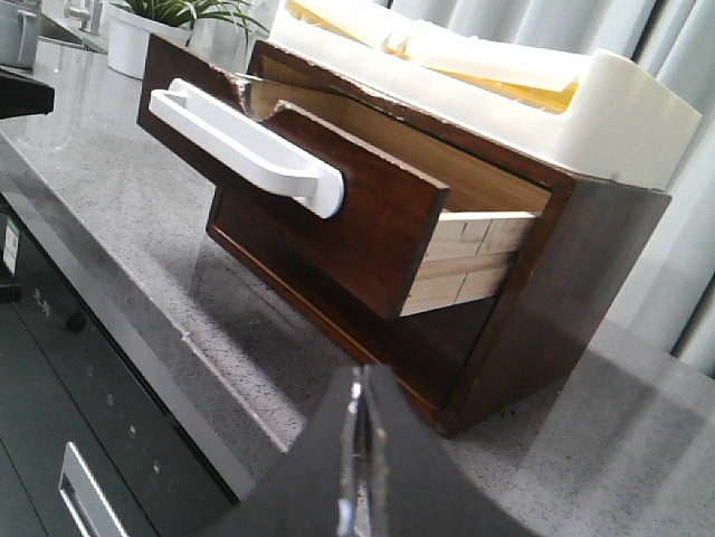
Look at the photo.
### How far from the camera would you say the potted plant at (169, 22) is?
121.4 cm

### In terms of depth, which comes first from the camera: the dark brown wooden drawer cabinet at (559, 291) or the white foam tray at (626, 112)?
The white foam tray

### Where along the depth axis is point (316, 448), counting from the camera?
8.1 cm

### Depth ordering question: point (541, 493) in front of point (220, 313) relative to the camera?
Yes

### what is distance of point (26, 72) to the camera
94.2 cm

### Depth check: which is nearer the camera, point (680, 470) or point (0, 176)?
Point (680, 470)

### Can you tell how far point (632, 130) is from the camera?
39.0 cm

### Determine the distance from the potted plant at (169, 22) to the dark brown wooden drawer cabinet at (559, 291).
111.8 cm

